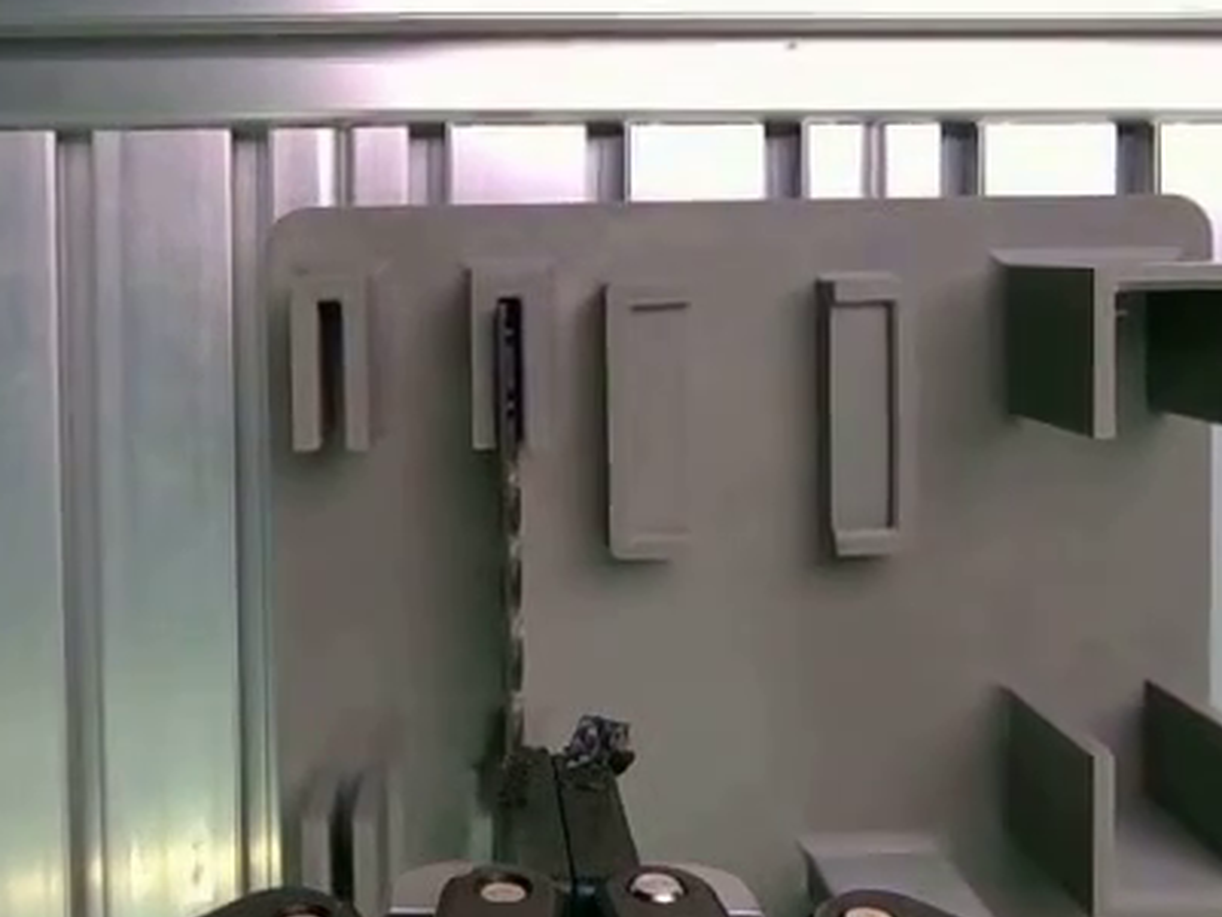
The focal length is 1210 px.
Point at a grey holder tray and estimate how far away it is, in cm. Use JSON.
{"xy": [870, 464], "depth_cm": 25.6}
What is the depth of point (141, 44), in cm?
26.8
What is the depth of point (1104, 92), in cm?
27.0
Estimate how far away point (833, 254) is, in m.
0.26
